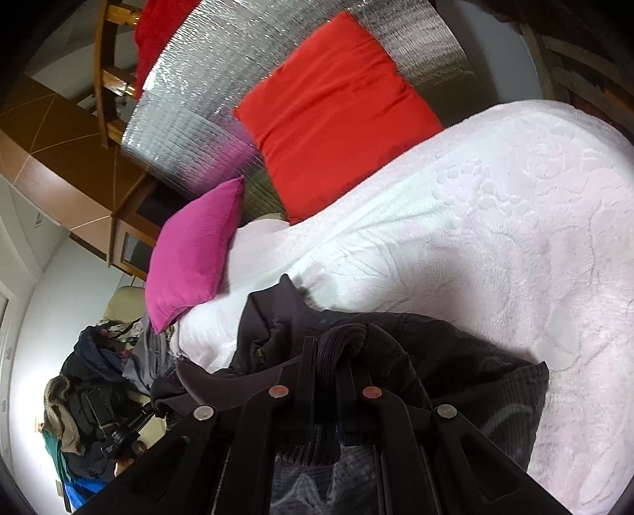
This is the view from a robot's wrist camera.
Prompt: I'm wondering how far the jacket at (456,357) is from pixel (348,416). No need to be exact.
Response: ~5 inches

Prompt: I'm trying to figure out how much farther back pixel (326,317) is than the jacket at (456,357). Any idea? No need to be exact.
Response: ~5 inches

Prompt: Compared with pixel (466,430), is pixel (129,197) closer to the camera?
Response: No

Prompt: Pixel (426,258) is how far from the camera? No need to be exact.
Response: ~9 inches

